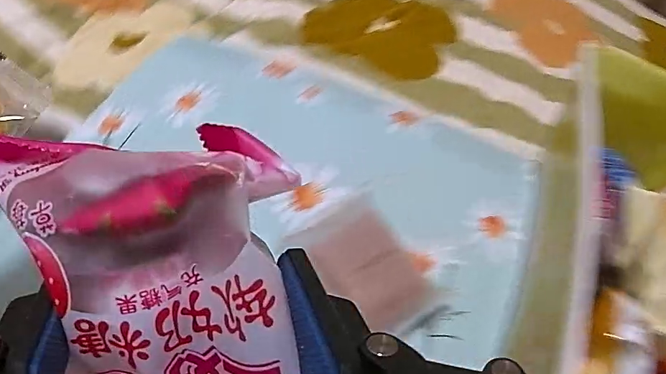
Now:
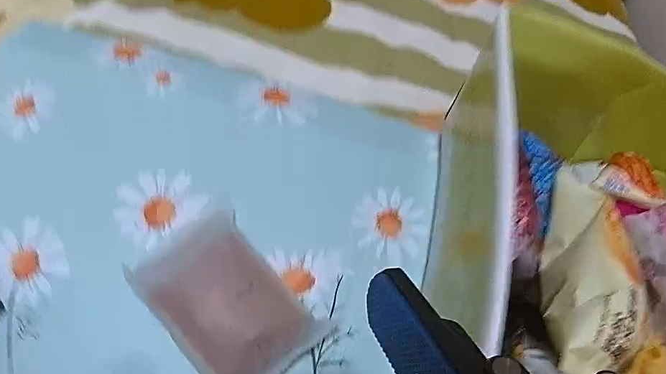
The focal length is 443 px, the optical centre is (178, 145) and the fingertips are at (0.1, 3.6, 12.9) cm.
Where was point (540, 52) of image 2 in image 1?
[623, 84]
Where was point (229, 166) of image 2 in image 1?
[367, 166]
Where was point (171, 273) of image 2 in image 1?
[311, 243]
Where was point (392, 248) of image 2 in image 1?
[495, 246]
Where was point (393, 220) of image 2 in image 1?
[495, 225]
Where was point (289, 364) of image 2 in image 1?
[408, 329]
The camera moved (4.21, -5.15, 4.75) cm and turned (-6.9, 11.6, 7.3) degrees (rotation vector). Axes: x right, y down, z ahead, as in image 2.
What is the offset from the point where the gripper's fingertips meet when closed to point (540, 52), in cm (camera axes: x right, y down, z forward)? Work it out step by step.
Same point in image 1: (623, 84)
Lens distortion: too large to triangulate
Depth ≈ 19.0 cm
Right of the camera ≈ 21.3 cm
Down from the camera ≈ -5.5 cm
From the fingertips = (right, down, depth) − fingertips = (21.3, -5.5, 19.0) − (0.1, 3.6, 12.9) = (21.2, -9.1, 6.1) cm
Is that point where the fingertips would close? no
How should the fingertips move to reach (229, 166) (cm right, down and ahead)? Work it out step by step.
Same point in image 1: (367, 166)
Lens distortion: small
With the camera's turn undone = (367, 166) rotated by (6.9, -11.6, -7.3) degrees = (267, 96)
Parallax in y = 96 − 166 = -70 px
Pixels from centre = 96 − 145 = -49 px
Depth = (focal length × move down − pixels from centre × move ahead) ÷ parallax = (443 × (-5.15) − (-49) × 4.75) ÷ (-70) = (-2281.45 − (-232.75)) ÷ (-70) = -2048.7 ÷ (-70) = 29.3 cm
Right of the camera = (x − centre x) × depth ÷ focal length = (229 − 178) × 29.3 ÷ 443 = 3.4 cm
Down from the camera = (y − centre y) × depth ÷ focal length = (166 − 145) × 29.3 ÷ 443 = 1.4 cm
From the fingertips = (right, down, depth) − fingertips = (3.4, 1.4, 29.3) − (0.1, 3.6, 12.9) = (3.3, -2.2, 16.4) cm
Is that point where the fingertips would close? no
